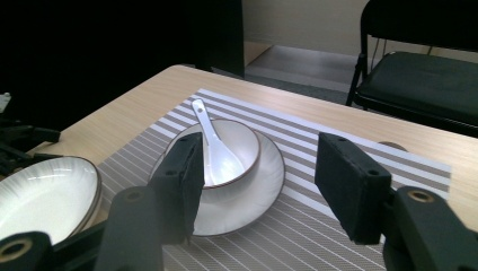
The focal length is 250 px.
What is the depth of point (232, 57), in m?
1.522
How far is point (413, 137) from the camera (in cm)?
36.2
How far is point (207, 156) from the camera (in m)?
0.325
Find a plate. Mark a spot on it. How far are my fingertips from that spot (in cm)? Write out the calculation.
Where the fingertips would meet: pixel (257, 149), depth ≈ 11.2 cm
Plate: pixel (226, 216), depth ≈ 29.5 cm
Ahead = object depth - fingertip depth = 29.5 - 11.2 = 18.3 cm
Right of the fingertips ≈ -2.4 cm
Down from the fingertips ≈ 9.2 cm
Total distance = √(ahead² + right² + down²) = √(18.3² + (-2.4)² + 9.2²) = 20.6 cm
